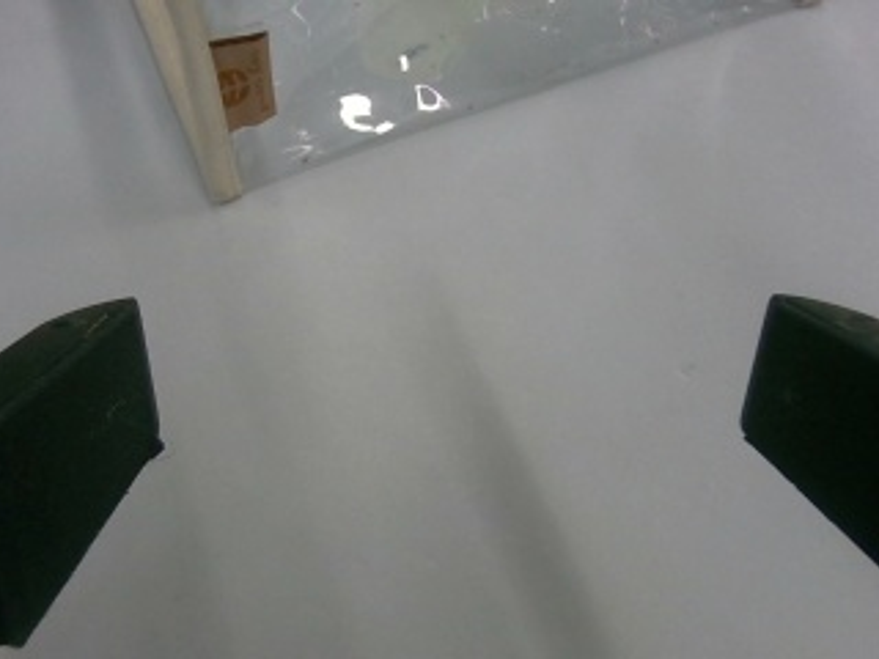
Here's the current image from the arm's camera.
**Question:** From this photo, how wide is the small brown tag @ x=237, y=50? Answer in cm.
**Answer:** 1.5

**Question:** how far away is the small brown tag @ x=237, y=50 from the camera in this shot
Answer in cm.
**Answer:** 16.8

